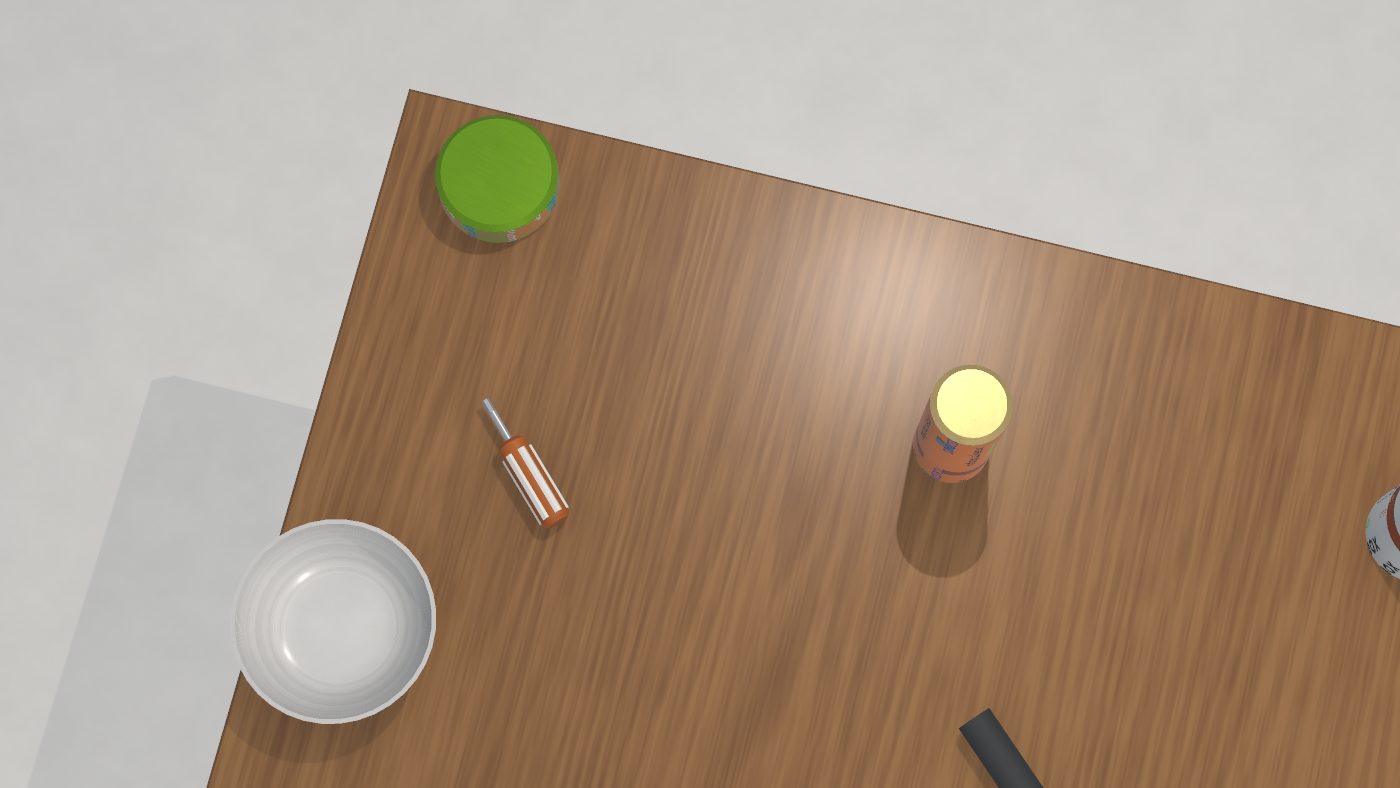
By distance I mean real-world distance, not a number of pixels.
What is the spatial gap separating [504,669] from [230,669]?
71.5 centimetres

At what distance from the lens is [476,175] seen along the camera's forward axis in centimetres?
176.6

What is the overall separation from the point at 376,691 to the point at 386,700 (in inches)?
0.78

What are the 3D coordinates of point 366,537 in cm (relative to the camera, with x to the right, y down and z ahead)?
(-22.4, 9.7, 171.8)

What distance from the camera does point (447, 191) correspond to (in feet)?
5.786

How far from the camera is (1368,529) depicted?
1736 mm

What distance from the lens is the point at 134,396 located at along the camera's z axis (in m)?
2.426

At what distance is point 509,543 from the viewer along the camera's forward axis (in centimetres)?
174.4

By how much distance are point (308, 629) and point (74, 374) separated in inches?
31.42

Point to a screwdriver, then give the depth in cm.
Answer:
(530, 475), 173.2 cm

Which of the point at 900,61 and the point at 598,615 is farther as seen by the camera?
the point at 900,61

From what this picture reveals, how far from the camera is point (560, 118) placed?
98.05 inches

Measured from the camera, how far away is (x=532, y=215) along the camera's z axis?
176.2 centimetres

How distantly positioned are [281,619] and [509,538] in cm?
16.3

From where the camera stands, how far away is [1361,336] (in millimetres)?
1780

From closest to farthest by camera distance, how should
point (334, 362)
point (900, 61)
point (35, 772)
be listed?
point (334, 362), point (35, 772), point (900, 61)

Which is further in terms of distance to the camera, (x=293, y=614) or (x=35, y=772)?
(x=35, y=772)

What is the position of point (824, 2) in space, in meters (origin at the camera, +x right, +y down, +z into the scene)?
(0.123, -0.386, 2.519)

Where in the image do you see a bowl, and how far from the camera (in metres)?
[333, 621], 1.727 metres
